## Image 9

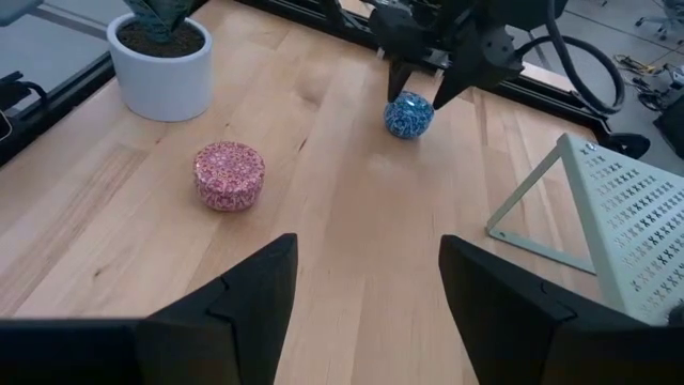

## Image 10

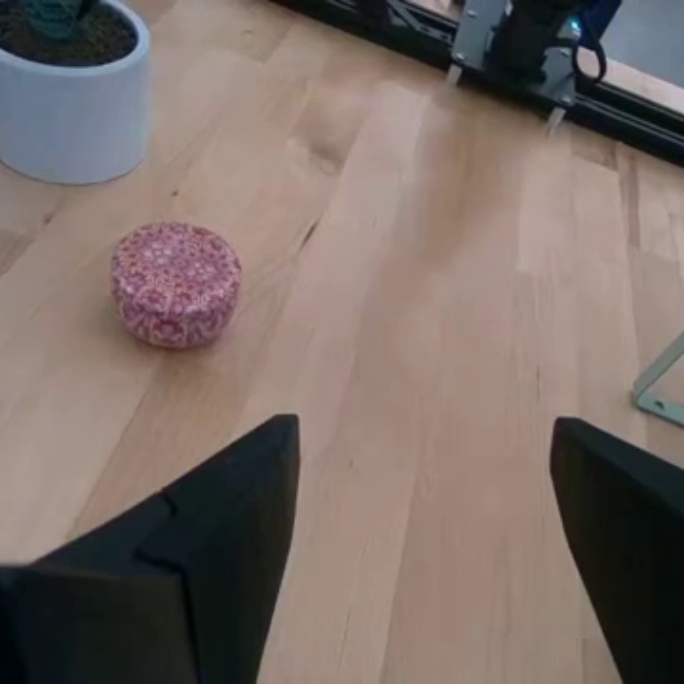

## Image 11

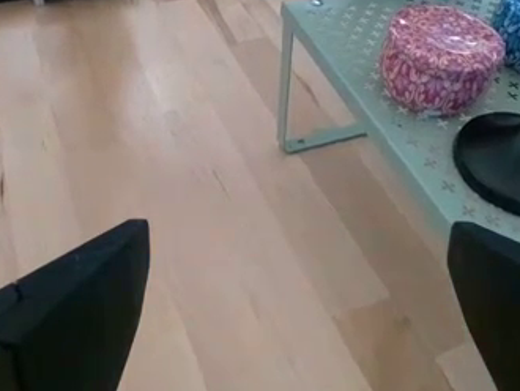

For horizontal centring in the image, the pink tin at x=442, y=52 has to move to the left.
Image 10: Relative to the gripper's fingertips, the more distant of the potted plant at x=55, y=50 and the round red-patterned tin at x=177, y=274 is the potted plant.
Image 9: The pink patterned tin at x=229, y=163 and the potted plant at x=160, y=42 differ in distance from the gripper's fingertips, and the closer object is the pink patterned tin.
